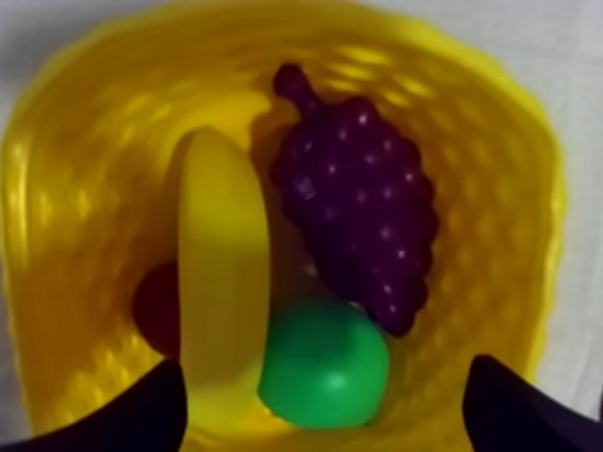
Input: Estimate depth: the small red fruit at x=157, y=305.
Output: ~21.6 centimeters
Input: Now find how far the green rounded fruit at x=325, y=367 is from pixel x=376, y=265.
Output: ~5.2 centimeters
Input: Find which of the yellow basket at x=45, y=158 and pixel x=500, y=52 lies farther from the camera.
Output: pixel x=500, y=52
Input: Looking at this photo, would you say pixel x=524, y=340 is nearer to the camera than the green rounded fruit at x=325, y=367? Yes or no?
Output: yes
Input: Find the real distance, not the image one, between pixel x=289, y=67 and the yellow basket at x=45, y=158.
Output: ~10.5 centimeters
